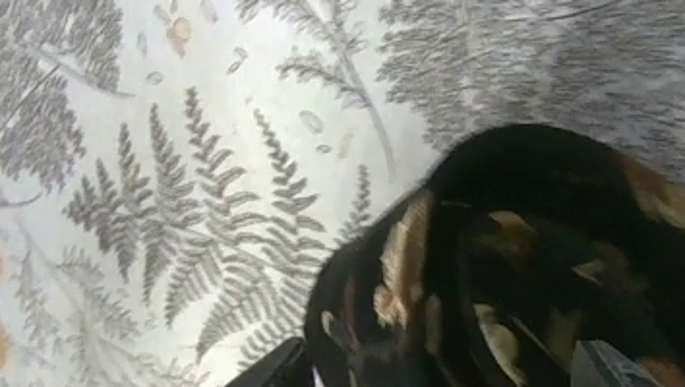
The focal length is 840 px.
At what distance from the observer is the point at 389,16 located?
24.5cm

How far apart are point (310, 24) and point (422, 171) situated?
5.7cm

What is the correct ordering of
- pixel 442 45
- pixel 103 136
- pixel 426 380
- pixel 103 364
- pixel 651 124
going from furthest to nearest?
pixel 103 364
pixel 103 136
pixel 442 45
pixel 651 124
pixel 426 380

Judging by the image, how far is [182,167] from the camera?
0.304 m

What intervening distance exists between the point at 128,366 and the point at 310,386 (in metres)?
0.217

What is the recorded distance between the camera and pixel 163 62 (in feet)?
0.981

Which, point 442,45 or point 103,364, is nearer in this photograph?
point 442,45

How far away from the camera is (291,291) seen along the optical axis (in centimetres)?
28.7

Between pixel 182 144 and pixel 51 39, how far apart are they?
0.233 feet

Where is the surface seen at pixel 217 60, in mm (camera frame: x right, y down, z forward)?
(-40, -43, 285)

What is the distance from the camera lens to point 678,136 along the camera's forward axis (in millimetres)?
203

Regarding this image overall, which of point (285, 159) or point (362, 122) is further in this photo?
point (285, 159)

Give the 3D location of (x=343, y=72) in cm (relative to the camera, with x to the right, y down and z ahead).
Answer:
(0.1, -3.6, 25.8)

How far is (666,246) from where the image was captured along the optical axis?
19.7 cm

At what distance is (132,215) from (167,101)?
0.050m

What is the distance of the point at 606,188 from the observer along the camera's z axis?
196mm

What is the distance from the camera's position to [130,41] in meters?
0.307

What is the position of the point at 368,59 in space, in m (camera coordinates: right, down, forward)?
(0.008, -0.039, 0.251)

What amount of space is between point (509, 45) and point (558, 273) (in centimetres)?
6.6

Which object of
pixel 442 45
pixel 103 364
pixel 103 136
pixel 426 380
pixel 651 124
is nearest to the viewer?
pixel 426 380

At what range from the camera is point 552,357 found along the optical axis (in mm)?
202

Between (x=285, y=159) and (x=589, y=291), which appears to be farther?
(x=285, y=159)

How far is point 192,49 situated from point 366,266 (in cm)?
12.7
